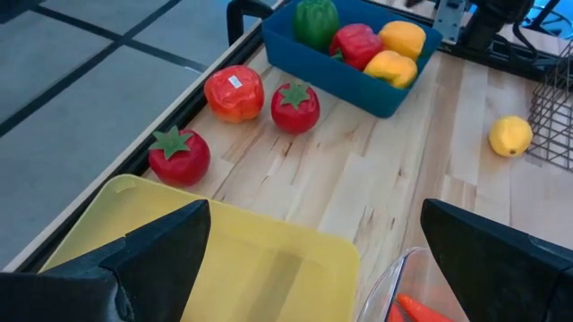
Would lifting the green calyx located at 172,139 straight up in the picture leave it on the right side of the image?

No

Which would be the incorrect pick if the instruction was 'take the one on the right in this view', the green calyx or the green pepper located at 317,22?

The green calyx

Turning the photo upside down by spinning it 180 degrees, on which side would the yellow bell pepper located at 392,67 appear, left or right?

Left

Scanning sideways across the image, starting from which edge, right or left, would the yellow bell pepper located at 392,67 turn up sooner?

Right

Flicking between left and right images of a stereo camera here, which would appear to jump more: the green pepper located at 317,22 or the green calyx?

The green calyx

